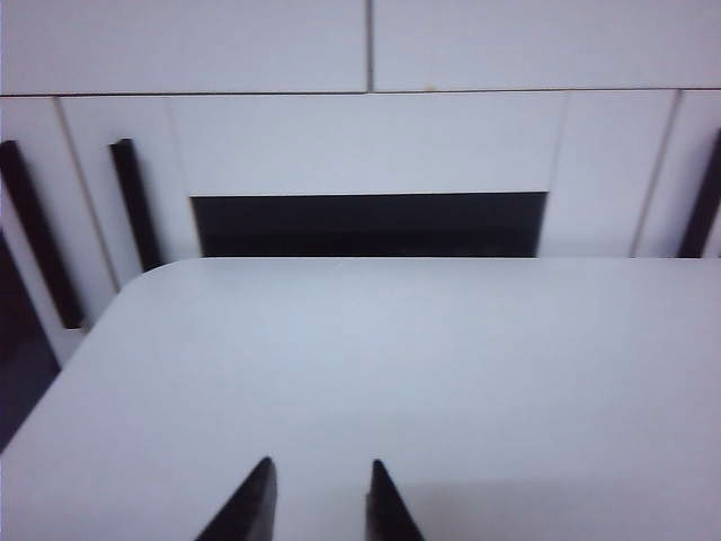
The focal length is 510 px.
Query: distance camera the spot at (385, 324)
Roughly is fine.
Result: roughly 0.32 m
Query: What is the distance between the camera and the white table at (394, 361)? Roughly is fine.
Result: roughly 0.29 m
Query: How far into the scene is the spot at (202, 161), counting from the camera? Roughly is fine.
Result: roughly 0.35 m
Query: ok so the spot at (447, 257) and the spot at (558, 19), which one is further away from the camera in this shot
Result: the spot at (447, 257)
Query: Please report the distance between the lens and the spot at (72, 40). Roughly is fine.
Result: roughly 0.31 m
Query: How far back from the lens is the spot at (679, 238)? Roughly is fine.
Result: roughly 0.39 m
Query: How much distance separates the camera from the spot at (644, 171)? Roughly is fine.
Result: roughly 0.36 m
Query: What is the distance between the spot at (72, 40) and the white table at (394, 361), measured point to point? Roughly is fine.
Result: roughly 0.27 m
